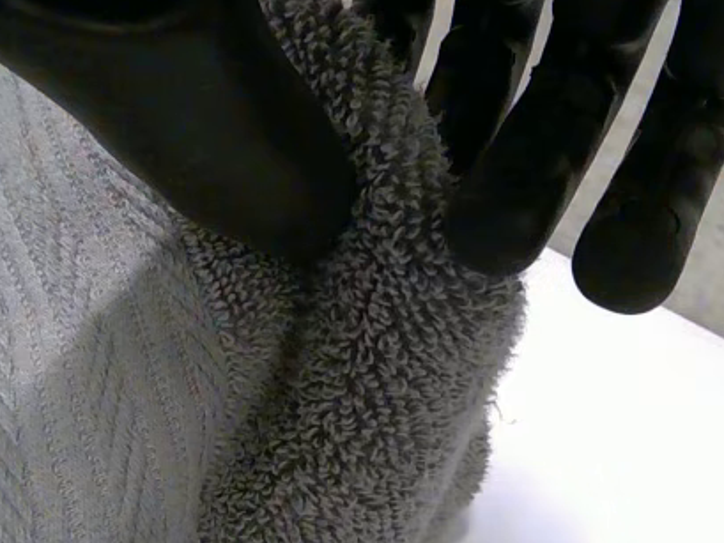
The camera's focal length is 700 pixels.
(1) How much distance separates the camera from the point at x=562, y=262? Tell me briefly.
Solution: It's roughly 63.2 centimetres from the lens.
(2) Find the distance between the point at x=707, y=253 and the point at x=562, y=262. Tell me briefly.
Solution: About 12.7 centimetres.
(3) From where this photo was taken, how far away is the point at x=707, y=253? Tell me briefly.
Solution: Looks like 60.1 centimetres.
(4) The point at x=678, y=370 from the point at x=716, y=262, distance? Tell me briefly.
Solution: Close to 13.2 centimetres.
